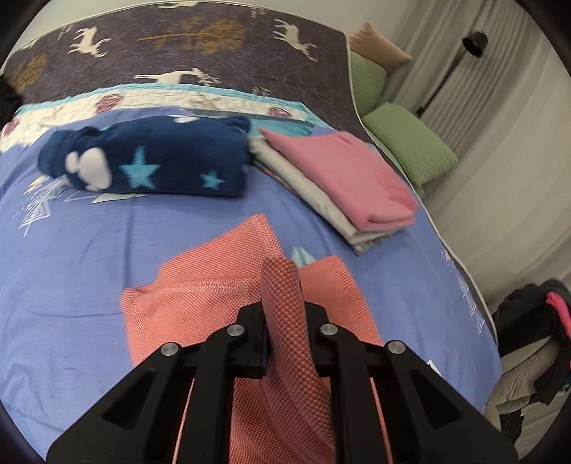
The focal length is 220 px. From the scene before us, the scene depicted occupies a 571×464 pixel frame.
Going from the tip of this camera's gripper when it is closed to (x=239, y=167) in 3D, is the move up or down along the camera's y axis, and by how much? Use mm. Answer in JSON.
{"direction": "up", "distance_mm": 109}

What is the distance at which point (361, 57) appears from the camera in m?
0.90

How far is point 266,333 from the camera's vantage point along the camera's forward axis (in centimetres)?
7.8

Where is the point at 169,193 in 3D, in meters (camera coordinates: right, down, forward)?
(-0.145, -0.049, 0.251)

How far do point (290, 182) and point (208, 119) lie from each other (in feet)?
0.47

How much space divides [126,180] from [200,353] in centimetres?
25.1

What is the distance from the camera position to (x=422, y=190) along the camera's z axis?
38.25 inches

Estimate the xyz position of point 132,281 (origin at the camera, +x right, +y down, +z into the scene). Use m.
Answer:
(-0.143, 0.047, 0.171)

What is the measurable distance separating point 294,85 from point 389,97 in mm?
801

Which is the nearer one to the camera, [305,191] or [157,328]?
[157,328]

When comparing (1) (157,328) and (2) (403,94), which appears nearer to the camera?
(1) (157,328)

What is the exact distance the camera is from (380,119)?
39.90 inches

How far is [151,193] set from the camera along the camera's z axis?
9.60 inches

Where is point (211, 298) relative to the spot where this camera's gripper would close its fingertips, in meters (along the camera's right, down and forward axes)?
(-0.048, 0.009, 0.007)

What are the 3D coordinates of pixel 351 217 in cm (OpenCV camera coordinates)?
(7.5, -1.7, 23.7)

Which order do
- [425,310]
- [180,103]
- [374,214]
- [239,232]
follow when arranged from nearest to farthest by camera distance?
[239,232] < [374,214] < [425,310] < [180,103]

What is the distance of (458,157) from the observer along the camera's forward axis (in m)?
0.84

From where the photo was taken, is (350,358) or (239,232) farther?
(239,232)

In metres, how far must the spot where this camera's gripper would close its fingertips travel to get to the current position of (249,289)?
0.02

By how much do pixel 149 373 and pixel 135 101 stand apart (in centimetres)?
66.7

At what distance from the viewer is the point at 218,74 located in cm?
61.7

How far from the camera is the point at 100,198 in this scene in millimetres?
220

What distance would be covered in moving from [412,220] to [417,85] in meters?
1.23

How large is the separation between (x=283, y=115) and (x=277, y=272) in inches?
28.12

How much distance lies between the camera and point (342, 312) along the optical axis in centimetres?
21.2

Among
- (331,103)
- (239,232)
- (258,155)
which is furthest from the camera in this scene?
(331,103)

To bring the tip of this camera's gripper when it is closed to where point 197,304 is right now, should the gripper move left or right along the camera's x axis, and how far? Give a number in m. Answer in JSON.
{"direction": "left", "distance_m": 0.056}
